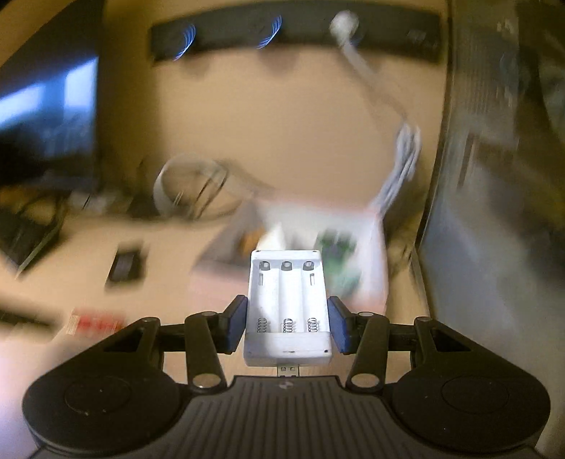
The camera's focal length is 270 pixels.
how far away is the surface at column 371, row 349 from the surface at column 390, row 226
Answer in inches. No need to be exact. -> 15in
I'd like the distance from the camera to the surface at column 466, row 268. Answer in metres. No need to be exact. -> 0.19m
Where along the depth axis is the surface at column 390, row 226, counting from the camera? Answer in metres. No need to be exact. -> 0.41m
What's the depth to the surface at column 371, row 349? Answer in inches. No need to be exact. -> 3in
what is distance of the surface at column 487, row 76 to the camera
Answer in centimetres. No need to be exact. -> 17cm
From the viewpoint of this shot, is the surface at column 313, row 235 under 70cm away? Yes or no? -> Yes
